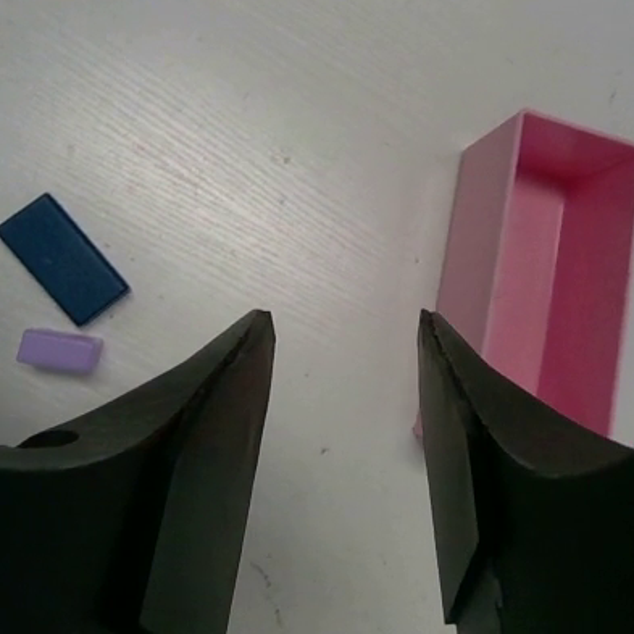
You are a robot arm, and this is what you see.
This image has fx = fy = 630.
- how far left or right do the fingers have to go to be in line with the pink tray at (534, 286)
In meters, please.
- Should be 0.102 m right.
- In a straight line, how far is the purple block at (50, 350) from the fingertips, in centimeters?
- I'd put it at 18.7 cm.
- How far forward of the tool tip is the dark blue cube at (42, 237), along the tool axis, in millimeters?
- The dark blue cube at (42, 237): 111 mm.
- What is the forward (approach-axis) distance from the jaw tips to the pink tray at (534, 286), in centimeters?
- About 14.1 cm along the axis.
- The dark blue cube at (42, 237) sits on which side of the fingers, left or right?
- Confirmed: left.
